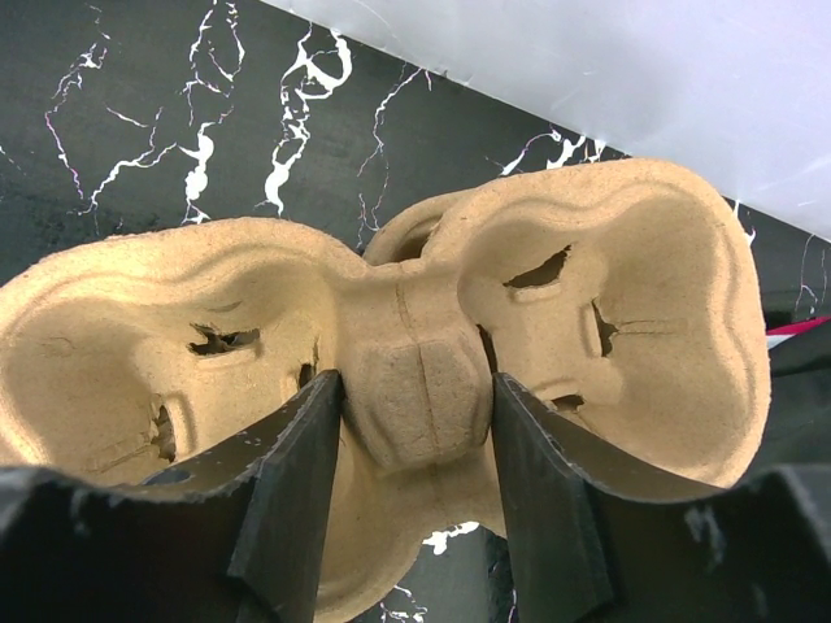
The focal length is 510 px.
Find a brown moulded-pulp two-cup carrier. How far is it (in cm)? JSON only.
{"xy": [592, 282], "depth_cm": 17.8}
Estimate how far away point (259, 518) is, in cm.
7.4
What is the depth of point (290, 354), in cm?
16.1
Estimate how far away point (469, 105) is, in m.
0.258
